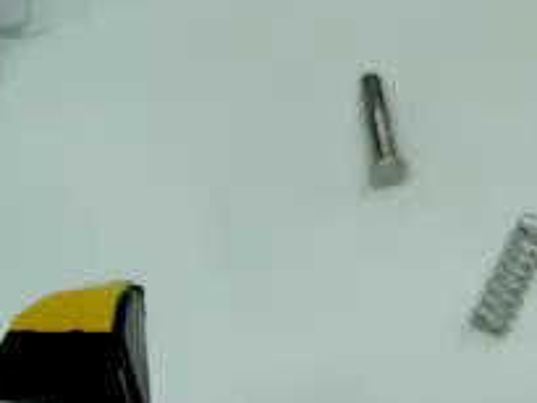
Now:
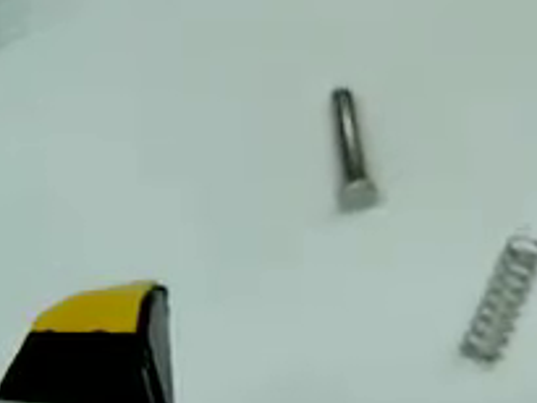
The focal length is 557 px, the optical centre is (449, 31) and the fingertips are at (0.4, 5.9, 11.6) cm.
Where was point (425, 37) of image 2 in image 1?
[447, 28]
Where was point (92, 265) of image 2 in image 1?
[106, 253]
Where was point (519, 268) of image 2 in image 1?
[529, 245]
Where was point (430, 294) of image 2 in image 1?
[446, 269]
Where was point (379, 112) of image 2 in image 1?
[405, 96]
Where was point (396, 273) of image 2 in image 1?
[415, 248]
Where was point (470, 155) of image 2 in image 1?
[488, 140]
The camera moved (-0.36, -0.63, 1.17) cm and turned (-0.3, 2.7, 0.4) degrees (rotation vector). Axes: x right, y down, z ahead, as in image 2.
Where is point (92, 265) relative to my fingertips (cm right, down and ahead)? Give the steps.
Same point in image 1: (106, 253)
Lens distortion: too large to triangulate
Estimated depth ≈ 17.6 cm
Right of the camera ≈ -14.3 cm
Down from the camera ≈ 9.4 cm
From the fingertips = (right, down, depth) − fingertips = (-14.3, 9.4, 17.6) − (0.4, 5.9, 11.6) = (-14.7, 3.5, 6.0) cm
Between the fingers? no
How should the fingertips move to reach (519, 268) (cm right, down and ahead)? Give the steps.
Same point in image 1: (529, 245)
Lens distortion: too large to triangulate
Estimated depth ≈ 20.4 cm
Right of the camera ≈ 2.8 cm
Down from the camera ≈ 9.3 cm
From the fingertips = (right, down, depth) − fingertips = (2.8, 9.3, 20.4) − (0.4, 5.9, 11.6) = (2.4, 3.4, 8.8) cm
Between the fingers? no
